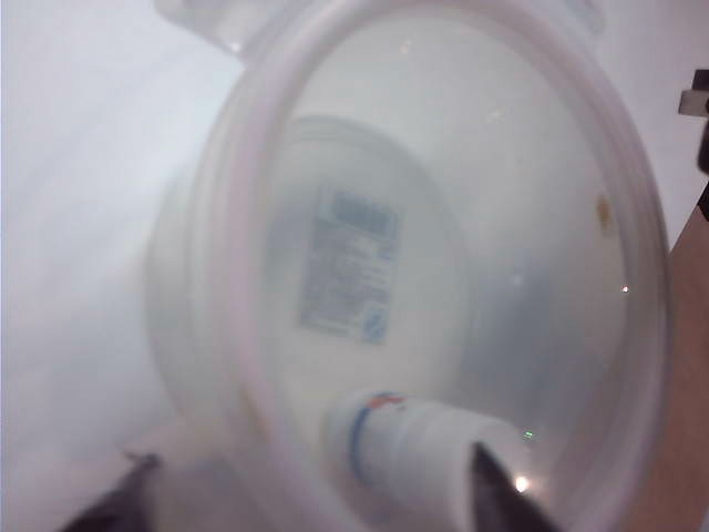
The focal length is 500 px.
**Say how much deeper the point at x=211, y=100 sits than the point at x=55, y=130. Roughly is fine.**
About 1 inch.

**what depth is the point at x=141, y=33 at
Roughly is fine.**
About 6 inches.

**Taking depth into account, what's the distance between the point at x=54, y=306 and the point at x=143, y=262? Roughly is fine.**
About 1 inch.

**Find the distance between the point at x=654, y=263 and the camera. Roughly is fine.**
About 6 inches.

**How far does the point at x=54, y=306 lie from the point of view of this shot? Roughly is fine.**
About 5 inches.

